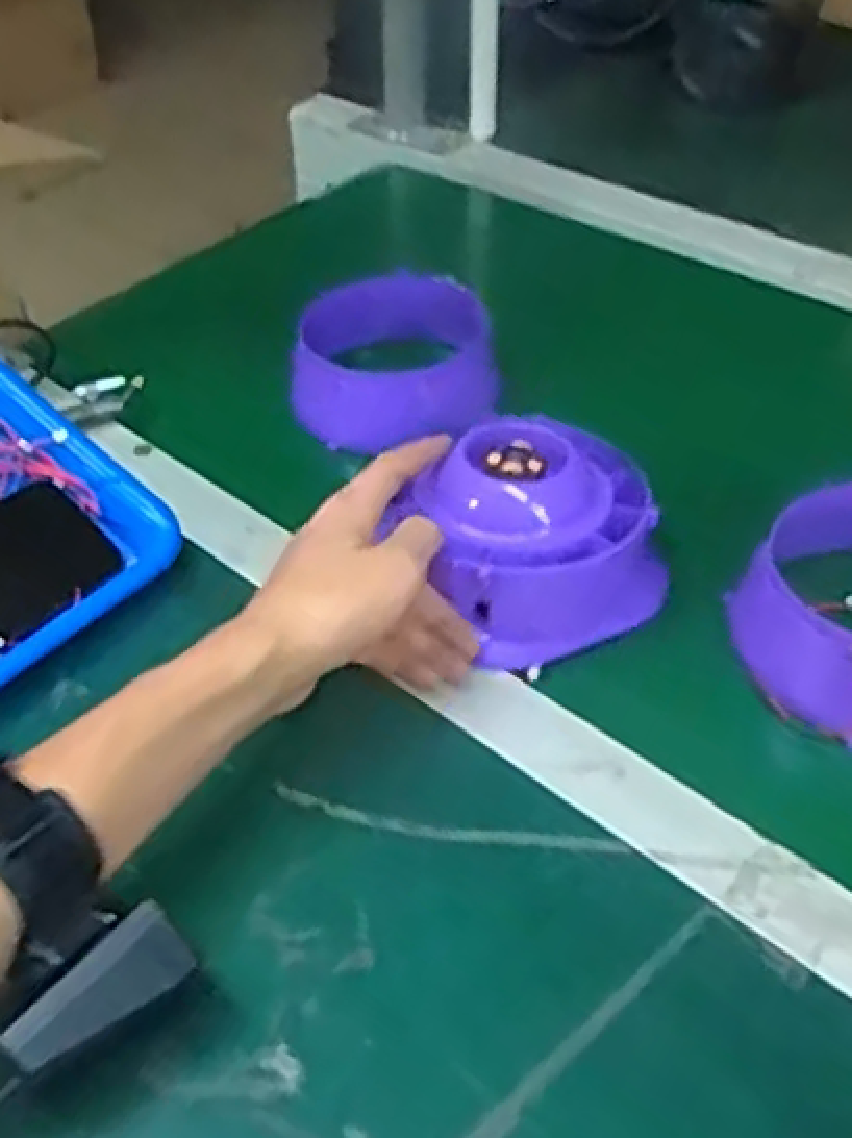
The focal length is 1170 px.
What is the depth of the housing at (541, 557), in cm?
56.6
